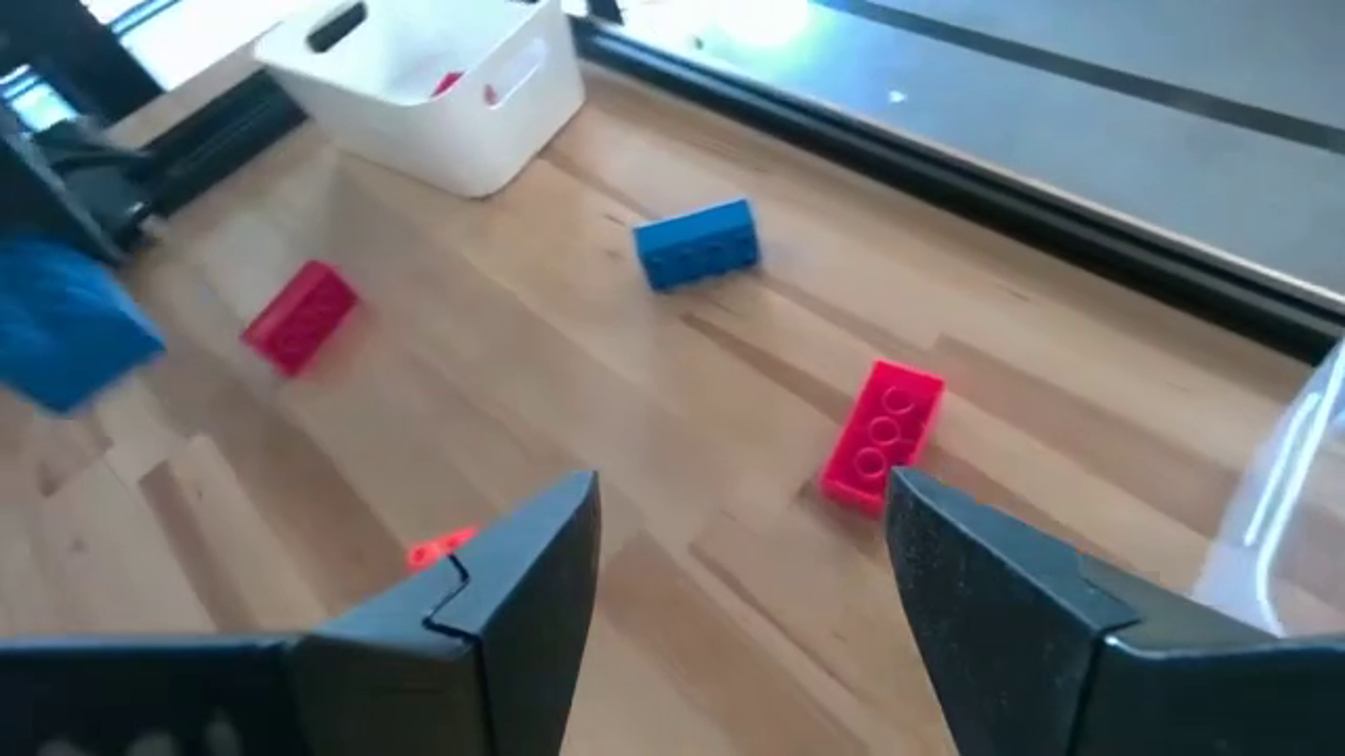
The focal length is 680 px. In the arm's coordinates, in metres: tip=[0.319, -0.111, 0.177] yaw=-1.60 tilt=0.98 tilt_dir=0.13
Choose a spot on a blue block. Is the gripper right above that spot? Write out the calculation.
Blue block: pixel (76, 332)
Where the gripper would land: (828, 699)
Offset right in the image ≈ -0.190 m
Offset up in the image ≈ 0.072 m
Image right, in the arm's axes = (cos(yaw), sin(yaw)) = (cos(-1.60), sin(-1.60)) = (-0.029, -1.000)
Image up, in the arm's axes = (-sin(yaw), cos(yaw)) = (1.000, -0.029)
Move = offset right × image right + offset up × image up = -0.190 × (-0.029, -1.000) + 0.072 × (1.000, -0.029) = (0.078, 0.188) m
New position = tip + move = (0.319, -0.111) + (0.078, 0.188) = (0.397, 0.077) m
Distance to move = √(0.078² + 0.188²) = 0.204 m
Lined up (within 0.02 m)? 0.204 ≥ 0.02, so no
